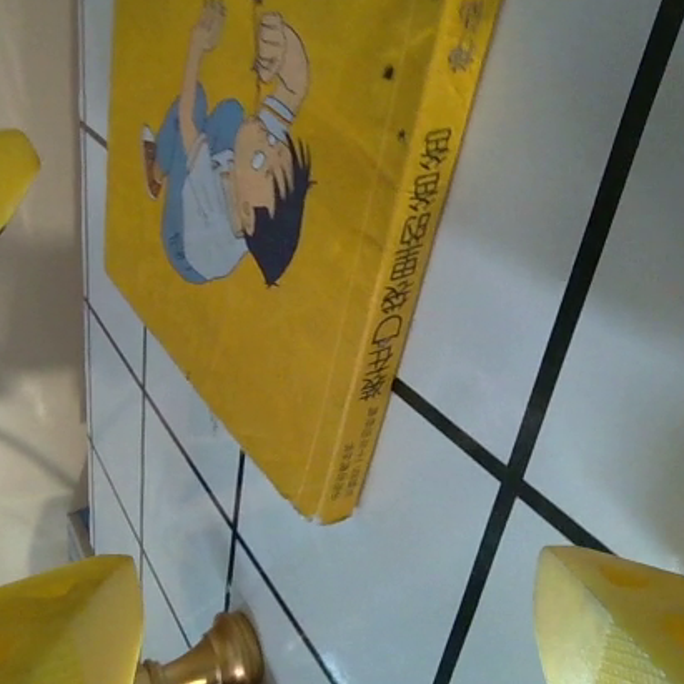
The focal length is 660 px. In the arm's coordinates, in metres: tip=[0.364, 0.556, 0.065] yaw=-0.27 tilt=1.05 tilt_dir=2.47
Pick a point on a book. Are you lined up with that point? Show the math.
Book: at (287, 185)
Going straight down, the gripper lands at: (540, 518)
Gap right in the picture ≈ -0.059 m
Gap up in the picture ≈ 0.063 m
Picture right, in the arm's axes = (cos(yaw), sin(yaw)) = (cos(-0.27), sin(-0.27)) = (0.964, -0.267)
Picture up, in the arm's axes = (-sin(yaw), cos(yaw)) = (0.267, 0.964)
Move = gap right × picture right + gap up × picture up = -0.059 × (0.964, -0.267) + 0.063 × (0.267, 0.964) = (-0.040, 0.076) m
Goal = tip + move = (0.364, 0.556) + (-0.040, 0.076) = (0.324, 0.632) m
Distance to move = √((-0.040)² + 0.076²) = 0.086 m
Lined up (within 0.02 m)? 0.086 ≥ 0.02, so no
